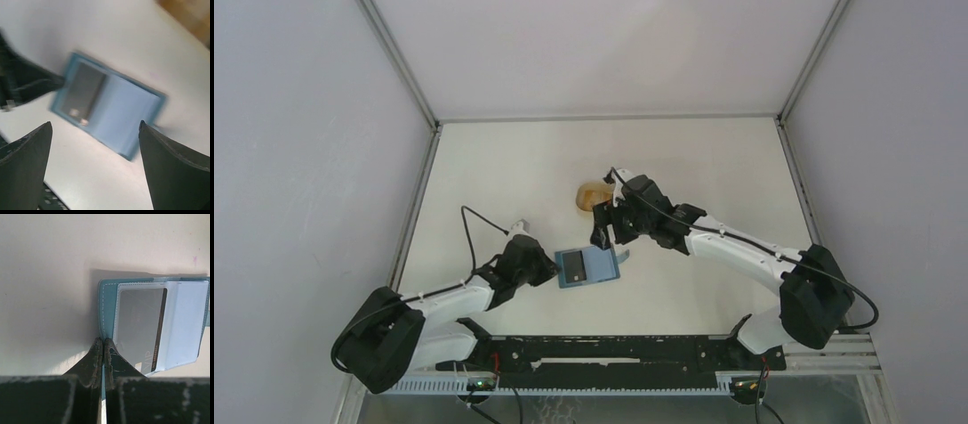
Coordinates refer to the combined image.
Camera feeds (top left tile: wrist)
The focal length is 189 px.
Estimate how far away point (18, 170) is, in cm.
8.5
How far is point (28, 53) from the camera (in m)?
0.329
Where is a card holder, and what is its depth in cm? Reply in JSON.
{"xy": [128, 113], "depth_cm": 27.0}
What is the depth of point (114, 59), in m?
0.272
